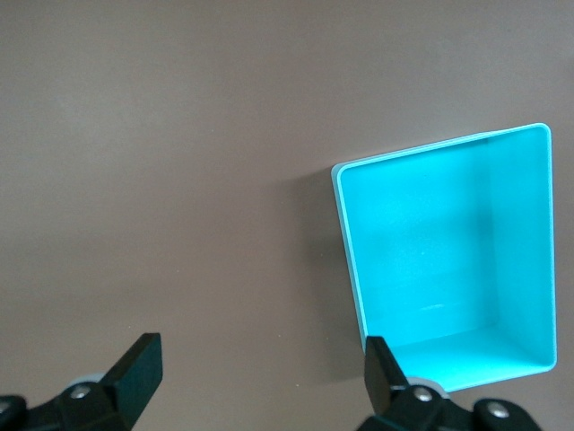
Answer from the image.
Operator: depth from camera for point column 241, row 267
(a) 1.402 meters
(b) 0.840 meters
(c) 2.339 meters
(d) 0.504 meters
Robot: d
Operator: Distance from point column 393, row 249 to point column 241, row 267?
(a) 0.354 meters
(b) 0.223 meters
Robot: b
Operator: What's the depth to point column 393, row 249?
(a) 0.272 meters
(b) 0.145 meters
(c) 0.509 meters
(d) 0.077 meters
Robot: c
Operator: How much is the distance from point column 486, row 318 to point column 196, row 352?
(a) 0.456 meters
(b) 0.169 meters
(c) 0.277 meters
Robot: a
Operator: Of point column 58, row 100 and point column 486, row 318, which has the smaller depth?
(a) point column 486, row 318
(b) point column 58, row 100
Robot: b
